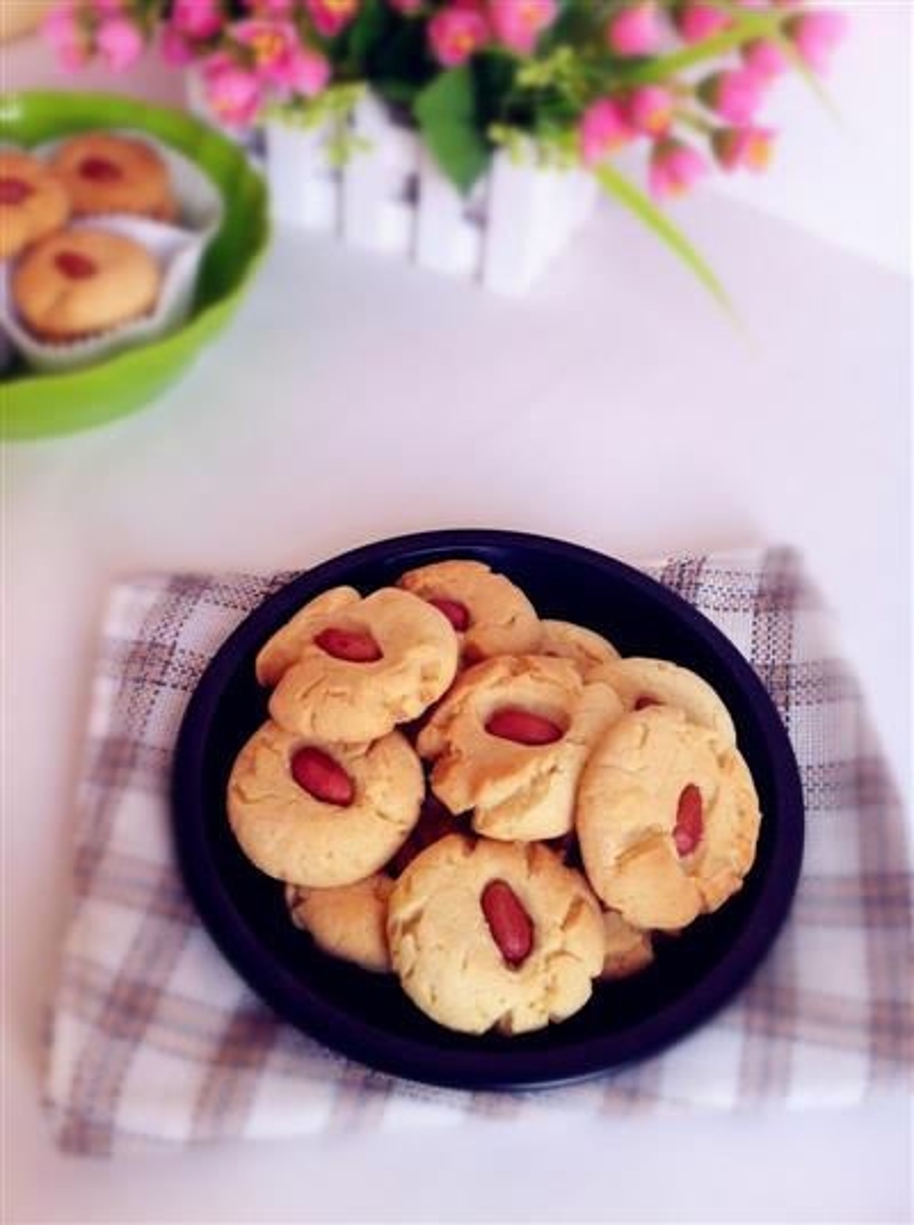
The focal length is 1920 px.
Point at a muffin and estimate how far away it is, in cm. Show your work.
Location: (83, 284)
Edge pixels: (12, 295), (158, 270)
Size in pixels = sqrt((158 - 12)^2 + (295 - 270)^2) = 148 px
Real size ≈ 5.3 cm
Depth = focal length * real size / size in pixels = 1920 * 5.3 / 148 = 68.8 cm
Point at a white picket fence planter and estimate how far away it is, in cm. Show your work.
Location: (423, 202)
Edge pixels: (195, 106), (570, 238)
Size in pixels = sqrt((570 - 195)^2 + (238 - 106)^2) = 398 px
Real size ≈ 15.5 cm
Depth = focal length * real size / size in pixels = 1920 * 15.5 / 398 = 74.8 cm
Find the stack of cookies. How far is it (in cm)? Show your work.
Location: (485, 794)
Edge pixels: (270, 721), (741, 881)
Size in pixels = sqrt((741 - 270)^2 + (881 - 721)^2) = 497 px
Real size ≈ 13.9 cm
Depth = focal length * real size / size in pixels = 1920 * 13.9 / 497 = 53.7 cm
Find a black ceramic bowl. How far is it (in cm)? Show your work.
Location: (380, 997)
Edge pixels: (179, 851), (800, 814)
Size in pixels = sqrt((800 - 179)^2 + (851 - 814)^2) = 622 px
Real size ≈ 17.3 cm
Depth = focal length * real size / size in pixels = 1920 * 17.3 / 622 = 53.4 cm
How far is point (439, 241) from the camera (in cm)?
75.4
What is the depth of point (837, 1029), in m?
0.543
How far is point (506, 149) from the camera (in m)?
0.699
